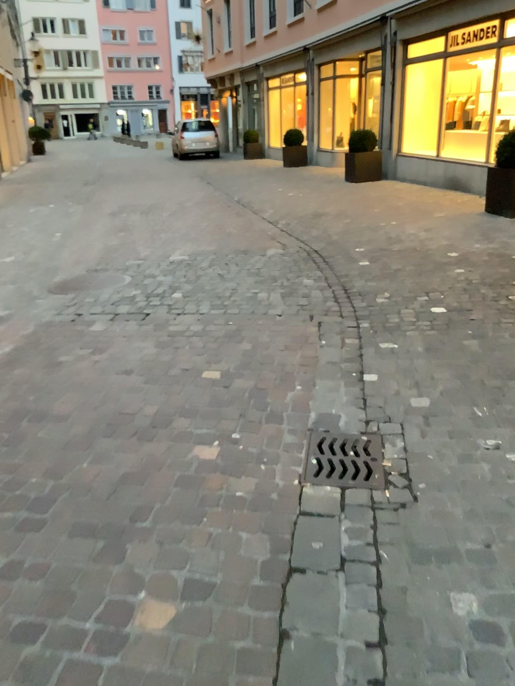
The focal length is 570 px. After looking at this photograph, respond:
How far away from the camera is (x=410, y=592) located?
65.6 inches

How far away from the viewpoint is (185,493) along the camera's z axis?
213cm

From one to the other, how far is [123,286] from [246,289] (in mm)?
1061

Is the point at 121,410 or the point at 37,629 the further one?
the point at 121,410

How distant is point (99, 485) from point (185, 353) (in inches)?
52.5

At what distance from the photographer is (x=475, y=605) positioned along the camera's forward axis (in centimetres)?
160

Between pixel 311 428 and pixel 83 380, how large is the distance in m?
1.29

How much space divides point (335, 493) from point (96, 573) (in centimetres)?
89

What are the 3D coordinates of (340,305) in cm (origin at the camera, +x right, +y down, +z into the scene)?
(63, -23, 429)

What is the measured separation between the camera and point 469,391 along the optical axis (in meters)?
2.88

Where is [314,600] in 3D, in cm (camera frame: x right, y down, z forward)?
(17, 77, 165)

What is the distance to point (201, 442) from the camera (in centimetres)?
249

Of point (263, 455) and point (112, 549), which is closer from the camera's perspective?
point (112, 549)

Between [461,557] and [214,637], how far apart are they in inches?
31.6

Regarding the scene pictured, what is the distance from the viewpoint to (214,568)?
1.77 meters

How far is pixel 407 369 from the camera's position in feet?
10.4

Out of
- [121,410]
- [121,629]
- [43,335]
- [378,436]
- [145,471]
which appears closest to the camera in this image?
[121,629]

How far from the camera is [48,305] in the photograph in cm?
450

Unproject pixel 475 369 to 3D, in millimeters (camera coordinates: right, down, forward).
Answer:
(1188, 187, 3111)

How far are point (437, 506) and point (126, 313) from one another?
9.20 ft

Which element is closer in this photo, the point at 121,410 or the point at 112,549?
the point at 112,549

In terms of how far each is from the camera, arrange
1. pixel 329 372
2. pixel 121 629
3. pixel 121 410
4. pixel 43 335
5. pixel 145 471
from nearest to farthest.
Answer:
pixel 121 629 < pixel 145 471 < pixel 121 410 < pixel 329 372 < pixel 43 335

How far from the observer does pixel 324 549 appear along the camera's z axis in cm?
185
